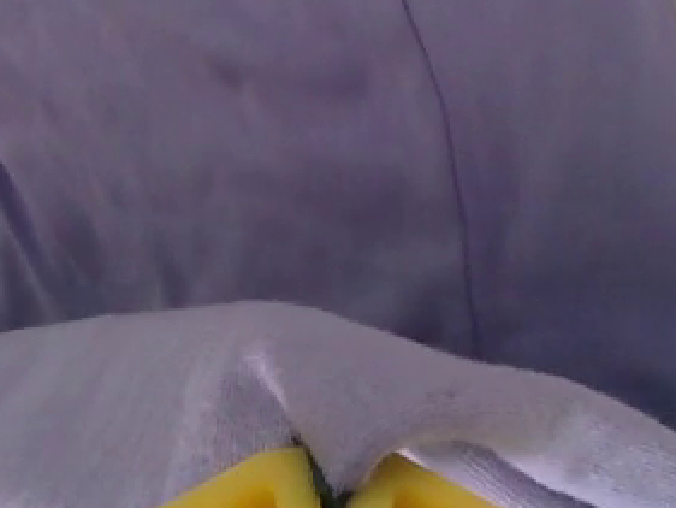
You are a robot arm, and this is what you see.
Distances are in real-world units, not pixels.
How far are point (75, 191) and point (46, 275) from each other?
approximately 38 millimeters

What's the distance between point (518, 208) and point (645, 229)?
approximately 27 millimeters

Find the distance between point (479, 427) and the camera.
approximately 99 millimeters

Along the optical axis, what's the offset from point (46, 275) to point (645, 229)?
approximately -135 millimeters

